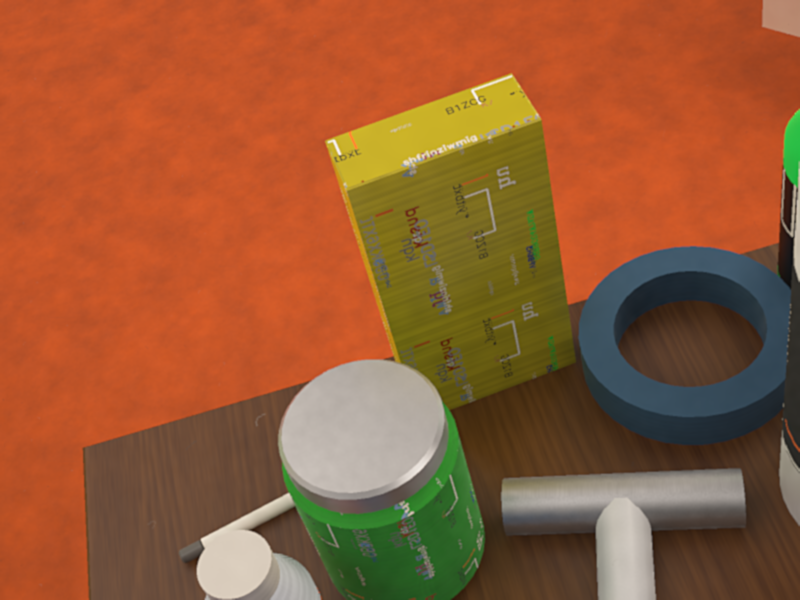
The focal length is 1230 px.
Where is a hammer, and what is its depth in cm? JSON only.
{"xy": [624, 516], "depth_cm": 55.7}
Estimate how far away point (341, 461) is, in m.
0.508
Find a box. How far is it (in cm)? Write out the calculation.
Location: (461, 239)
Edge pixels: (369, 277), (555, 217)
Size in the image = √((555 - 369)² + (277 - 217)²) = 195 px
Actual size ≈ 9.1 cm
Distance from the camera = focal length × actual size / size in the image = 1230 × 9.1 / 195 = 57.4 cm
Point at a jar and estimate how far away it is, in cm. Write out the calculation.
Location: (382, 483)
Edge pixels: (297, 509), (465, 462)
Size in the image = √((465 - 297)² + (509 - 462)²) = 174 px
Actual size ≈ 7.5 cm
Distance from the camera = focal length × actual size / size in the image = 1230 × 7.5 / 174 = 53.0 cm
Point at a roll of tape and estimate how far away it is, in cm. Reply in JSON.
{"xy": [679, 404], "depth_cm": 59.2}
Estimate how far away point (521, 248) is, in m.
0.577
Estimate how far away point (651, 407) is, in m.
0.594
